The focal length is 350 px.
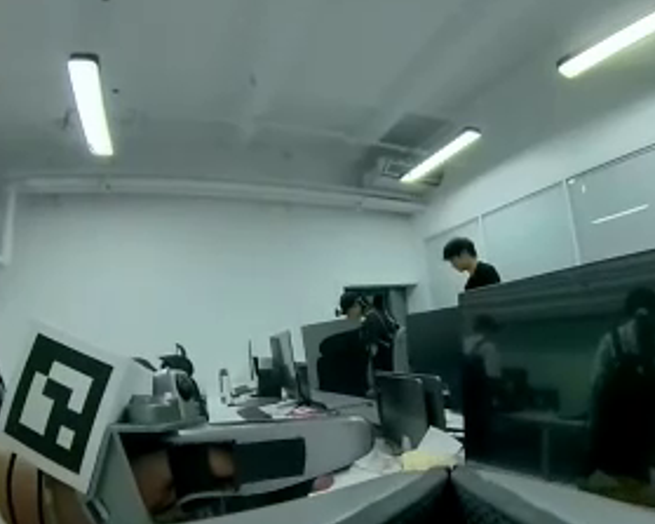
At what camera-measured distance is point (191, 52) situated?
9.269 ft

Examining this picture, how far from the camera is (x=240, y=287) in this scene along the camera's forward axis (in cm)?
413.2

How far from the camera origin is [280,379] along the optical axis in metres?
2.583

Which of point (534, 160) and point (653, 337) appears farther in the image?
point (534, 160)

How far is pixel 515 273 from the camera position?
3262mm

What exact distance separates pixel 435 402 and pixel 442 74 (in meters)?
3.170

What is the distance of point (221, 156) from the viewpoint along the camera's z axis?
13.924ft

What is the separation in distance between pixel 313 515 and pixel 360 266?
4.532 metres

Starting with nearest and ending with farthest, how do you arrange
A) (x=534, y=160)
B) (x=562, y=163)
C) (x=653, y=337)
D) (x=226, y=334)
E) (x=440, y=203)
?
1. (x=653, y=337)
2. (x=562, y=163)
3. (x=534, y=160)
4. (x=226, y=334)
5. (x=440, y=203)

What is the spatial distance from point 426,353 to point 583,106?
2.805 metres

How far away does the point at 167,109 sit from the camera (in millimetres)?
3483

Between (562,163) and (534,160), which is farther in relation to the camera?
(534,160)

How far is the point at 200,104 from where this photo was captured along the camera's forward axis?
3478 millimetres

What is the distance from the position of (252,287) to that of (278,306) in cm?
35.5

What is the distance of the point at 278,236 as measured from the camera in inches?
172.78

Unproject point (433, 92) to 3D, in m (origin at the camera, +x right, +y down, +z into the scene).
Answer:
(0.978, -1.753, 3.366)

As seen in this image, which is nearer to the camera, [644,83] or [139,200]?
[644,83]

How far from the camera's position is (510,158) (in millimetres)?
3297

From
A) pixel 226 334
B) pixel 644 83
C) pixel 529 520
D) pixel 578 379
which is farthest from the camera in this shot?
pixel 226 334

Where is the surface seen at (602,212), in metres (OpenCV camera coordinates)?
(2.255, -0.475, 2.370)

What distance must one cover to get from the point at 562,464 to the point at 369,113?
12.516ft

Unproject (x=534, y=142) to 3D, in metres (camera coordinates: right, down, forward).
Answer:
(1.940, -1.243, 2.999)

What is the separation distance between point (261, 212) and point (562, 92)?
11.492 ft
